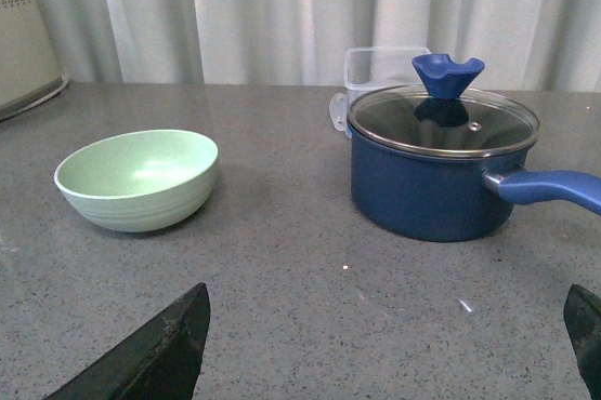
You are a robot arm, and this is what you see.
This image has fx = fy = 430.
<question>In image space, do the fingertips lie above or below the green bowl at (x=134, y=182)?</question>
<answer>below</answer>
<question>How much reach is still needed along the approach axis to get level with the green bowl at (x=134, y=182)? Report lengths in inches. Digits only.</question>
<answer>12.0</answer>
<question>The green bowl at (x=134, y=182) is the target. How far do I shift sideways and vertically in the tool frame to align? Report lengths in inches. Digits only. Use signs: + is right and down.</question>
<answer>-8.6, 5.2</answer>
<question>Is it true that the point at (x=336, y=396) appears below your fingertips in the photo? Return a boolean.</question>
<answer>true</answer>
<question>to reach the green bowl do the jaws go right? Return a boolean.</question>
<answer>false</answer>
